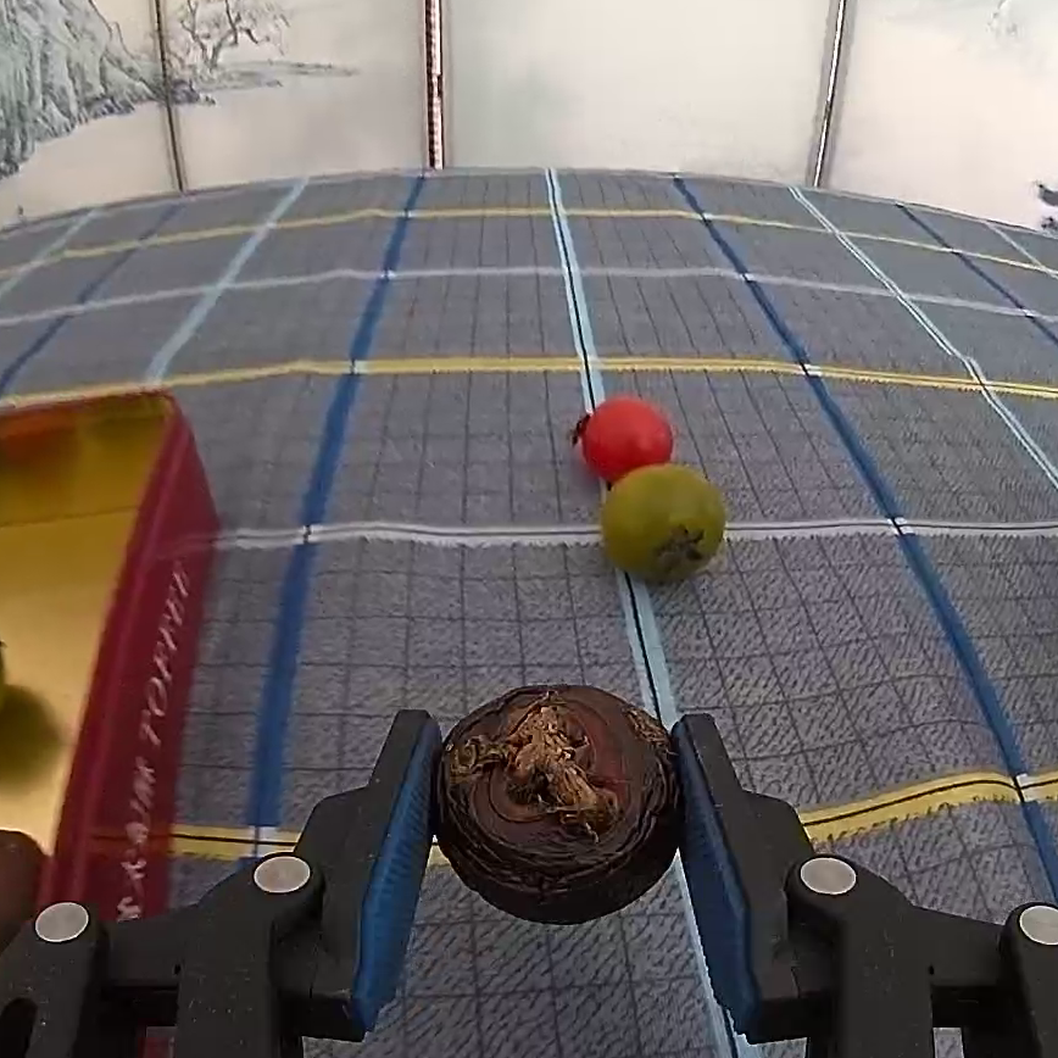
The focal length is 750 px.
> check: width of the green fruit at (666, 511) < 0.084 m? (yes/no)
Yes.
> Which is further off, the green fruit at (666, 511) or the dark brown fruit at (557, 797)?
Looks like the green fruit.
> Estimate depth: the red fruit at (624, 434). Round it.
Its depth is about 0.25 m.
